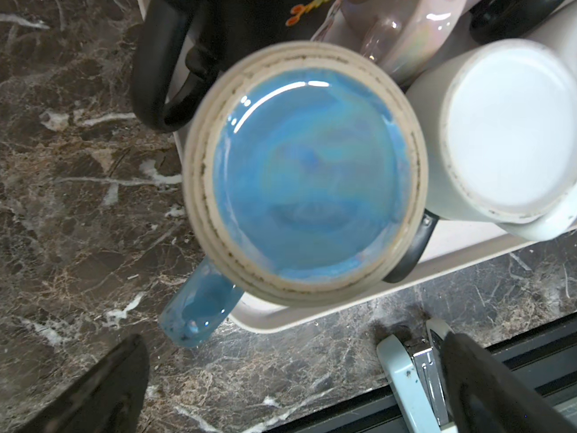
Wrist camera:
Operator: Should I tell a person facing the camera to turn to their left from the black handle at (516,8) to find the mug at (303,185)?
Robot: no
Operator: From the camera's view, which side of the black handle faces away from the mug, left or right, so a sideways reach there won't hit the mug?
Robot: right
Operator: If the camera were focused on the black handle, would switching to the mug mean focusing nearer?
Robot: yes
